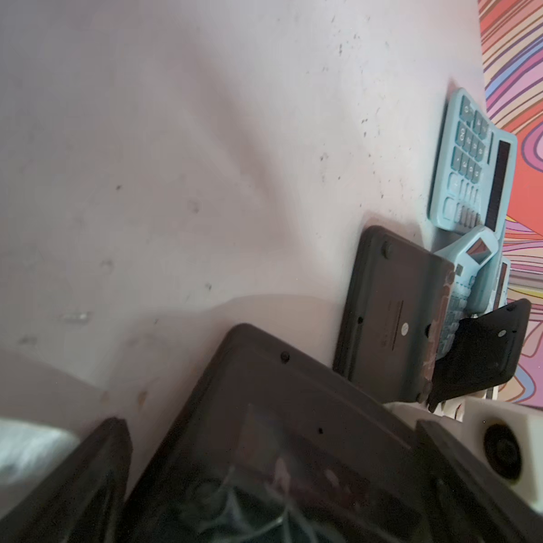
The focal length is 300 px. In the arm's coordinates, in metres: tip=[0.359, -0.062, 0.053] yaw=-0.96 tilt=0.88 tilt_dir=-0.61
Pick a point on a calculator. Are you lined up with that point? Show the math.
Calculator: pixel (474, 170)
Where the gripper would land if lowered vertically: (205, 386)
Offset right in the image ~ 0.311 m
Offset up in the image ~ 0.095 m
Image right, in the arm's axes = (cos(yaw), sin(yaw)) = (cos(-0.96), sin(-0.96)) = (0.574, -0.819)
Image up, in the arm's axes = (-sin(yaw), cos(yaw)) = (0.819, 0.574)
Move = offset right * image right + offset up * image up = 0.311 * (0.574, -0.819) + 0.095 * (0.819, 0.574) = (0.256, -0.200) m
New position = tip + move = (0.359, -0.062) + (0.256, -0.200) = (0.615, -0.262) m
Distance to move = sqrt(0.256**2 + (-0.200)**2) = 0.325 m
Lined up (within 0.02 m)? 0.325 >= 0.02, so no
